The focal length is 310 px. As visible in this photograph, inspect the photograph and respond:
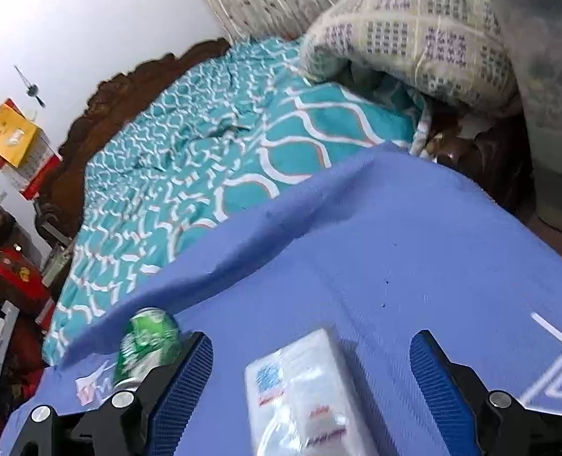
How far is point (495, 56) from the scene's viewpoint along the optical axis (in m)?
0.229

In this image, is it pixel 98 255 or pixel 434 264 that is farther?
pixel 98 255

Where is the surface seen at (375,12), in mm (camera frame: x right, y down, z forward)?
(102, -261, 295)

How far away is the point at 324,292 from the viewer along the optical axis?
24.2 centimetres

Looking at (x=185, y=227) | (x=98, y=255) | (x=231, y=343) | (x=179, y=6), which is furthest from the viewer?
(x=179, y=6)

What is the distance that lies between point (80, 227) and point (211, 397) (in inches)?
76.44

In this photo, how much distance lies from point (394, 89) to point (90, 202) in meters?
1.573

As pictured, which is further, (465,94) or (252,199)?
(252,199)

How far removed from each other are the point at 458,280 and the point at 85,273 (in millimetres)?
829

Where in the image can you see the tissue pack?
(311, 415)

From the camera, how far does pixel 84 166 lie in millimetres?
1655

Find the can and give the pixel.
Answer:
(143,345)

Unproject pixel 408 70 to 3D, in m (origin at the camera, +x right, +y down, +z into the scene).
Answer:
(0.138, -0.183, 0.302)

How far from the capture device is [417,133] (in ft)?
1.176

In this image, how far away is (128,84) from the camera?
1654mm

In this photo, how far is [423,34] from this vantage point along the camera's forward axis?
10.34 inches

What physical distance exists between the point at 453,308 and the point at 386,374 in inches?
2.31

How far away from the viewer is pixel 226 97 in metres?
1.325

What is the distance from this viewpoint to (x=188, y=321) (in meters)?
0.306
